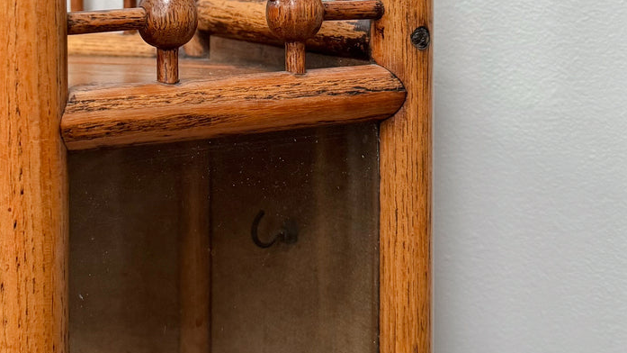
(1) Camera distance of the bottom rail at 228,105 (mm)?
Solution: 518 mm
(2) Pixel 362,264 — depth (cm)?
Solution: 56.3 cm
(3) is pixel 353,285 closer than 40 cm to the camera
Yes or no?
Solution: No
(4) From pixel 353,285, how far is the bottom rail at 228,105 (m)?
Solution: 0.102 m
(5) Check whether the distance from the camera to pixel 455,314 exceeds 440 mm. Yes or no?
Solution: Yes
